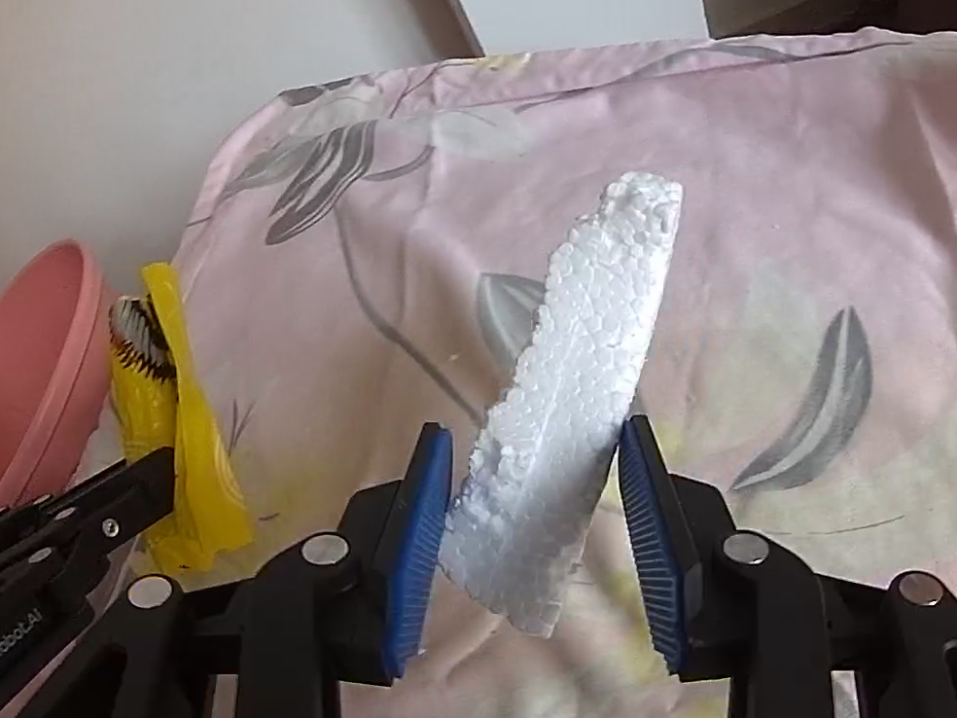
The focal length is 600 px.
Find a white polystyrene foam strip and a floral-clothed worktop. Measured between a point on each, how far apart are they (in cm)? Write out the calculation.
White polystyrene foam strip: at (581, 379), depth ≈ 12.2 cm
Floral-clothed worktop: at (870, 245), depth ≈ 17.5 cm
Difference in the image plane ≈ 10.6 cm
Depth difference = 17.5 - 12.2 = 5.3 cm
Distance = √(difference in the image plane² + depth difference²) = √(10.6² + 5.3²) = 11.9 cm
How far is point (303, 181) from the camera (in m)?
0.30
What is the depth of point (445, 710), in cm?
13.0
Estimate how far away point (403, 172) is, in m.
0.27
